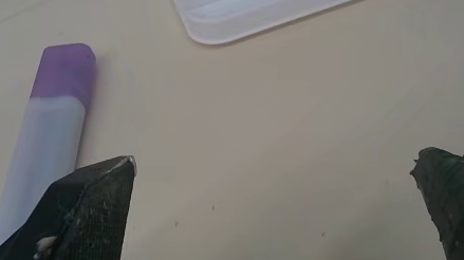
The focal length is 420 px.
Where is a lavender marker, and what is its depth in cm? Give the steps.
Location: (47, 148)
Edges: (16, 143), (75, 160)
Span in pixels = √((75 − 16)² + (160 − 143)²) = 61 px
Actual span ≈ 2.9 cm
Depth = focal length × actual span ÷ span in pixels = 420 × 2.9 ÷ 61 = 20.0 cm
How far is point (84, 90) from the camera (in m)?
0.210
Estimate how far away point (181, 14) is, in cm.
24.4
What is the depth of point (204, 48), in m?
0.229
